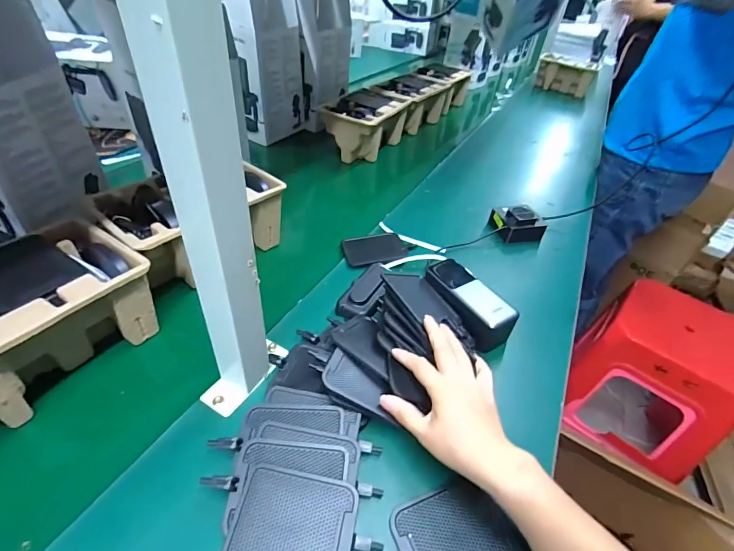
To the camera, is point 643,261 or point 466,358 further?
point 643,261

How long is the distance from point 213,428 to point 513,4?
0.907 m

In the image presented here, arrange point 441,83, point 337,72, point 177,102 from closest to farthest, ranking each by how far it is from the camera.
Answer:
point 177,102, point 337,72, point 441,83

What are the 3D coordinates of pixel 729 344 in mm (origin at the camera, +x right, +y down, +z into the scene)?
(846, 161, 876)

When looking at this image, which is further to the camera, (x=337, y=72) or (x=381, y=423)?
(x=337, y=72)

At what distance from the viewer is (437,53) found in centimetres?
200.6

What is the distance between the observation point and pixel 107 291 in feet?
1.221

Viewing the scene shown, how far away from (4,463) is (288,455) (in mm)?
270

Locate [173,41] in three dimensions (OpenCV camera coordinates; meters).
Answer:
(-0.098, -0.118, 0.189)

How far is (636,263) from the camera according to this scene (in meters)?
1.284

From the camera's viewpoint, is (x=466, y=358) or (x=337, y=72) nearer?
(x=466, y=358)

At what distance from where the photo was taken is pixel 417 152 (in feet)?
3.727

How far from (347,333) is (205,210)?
0.776ft

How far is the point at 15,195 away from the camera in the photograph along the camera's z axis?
454mm

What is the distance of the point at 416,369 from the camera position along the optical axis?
0.367 metres

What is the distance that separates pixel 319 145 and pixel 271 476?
2.888 ft

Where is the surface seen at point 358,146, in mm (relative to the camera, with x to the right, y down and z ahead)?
(-19, -289, 840)

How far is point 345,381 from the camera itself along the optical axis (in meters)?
0.384

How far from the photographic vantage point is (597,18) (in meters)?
1.832

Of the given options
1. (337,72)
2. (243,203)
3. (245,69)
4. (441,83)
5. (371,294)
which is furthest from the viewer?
(441,83)

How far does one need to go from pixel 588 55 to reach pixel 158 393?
2178 millimetres

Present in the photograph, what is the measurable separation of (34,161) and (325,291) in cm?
39.8

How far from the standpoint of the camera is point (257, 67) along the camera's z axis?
789 millimetres
